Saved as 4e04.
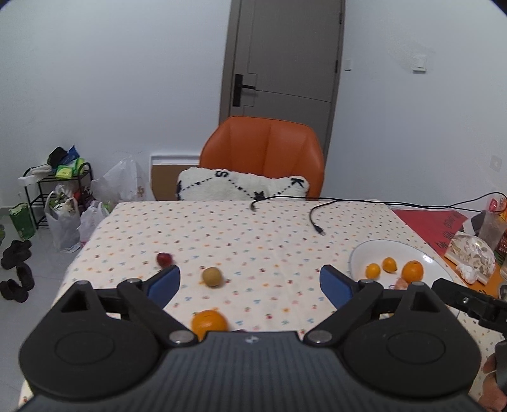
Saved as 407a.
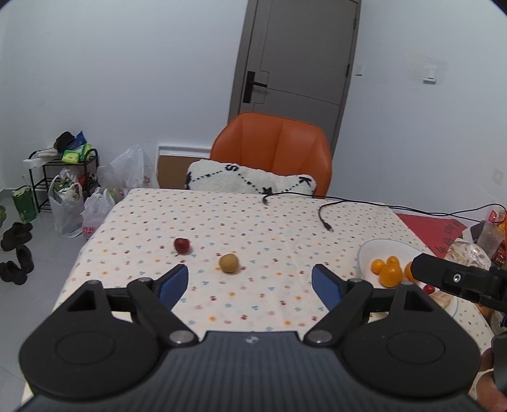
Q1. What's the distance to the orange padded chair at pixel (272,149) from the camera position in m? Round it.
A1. Measured from the camera, the orange padded chair at pixel (272,149) is 0.93 m away.

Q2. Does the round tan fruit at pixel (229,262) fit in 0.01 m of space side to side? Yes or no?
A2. no

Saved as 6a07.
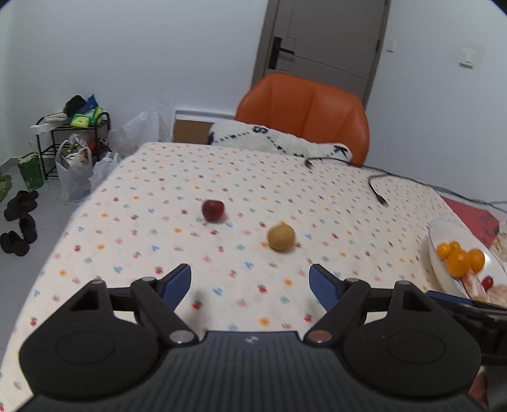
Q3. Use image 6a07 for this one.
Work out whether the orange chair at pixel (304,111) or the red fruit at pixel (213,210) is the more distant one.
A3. Given the orange chair at pixel (304,111) and the red fruit at pixel (213,210), the farther one from the lens is the orange chair.

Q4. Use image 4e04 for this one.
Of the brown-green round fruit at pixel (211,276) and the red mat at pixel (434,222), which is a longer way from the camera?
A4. When the brown-green round fruit at pixel (211,276) and the red mat at pixel (434,222) are compared by camera distance, the farther is the red mat.

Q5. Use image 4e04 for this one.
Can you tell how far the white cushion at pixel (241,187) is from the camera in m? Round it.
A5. The distance between the camera and the white cushion at pixel (241,187) comes out to 0.82 m.

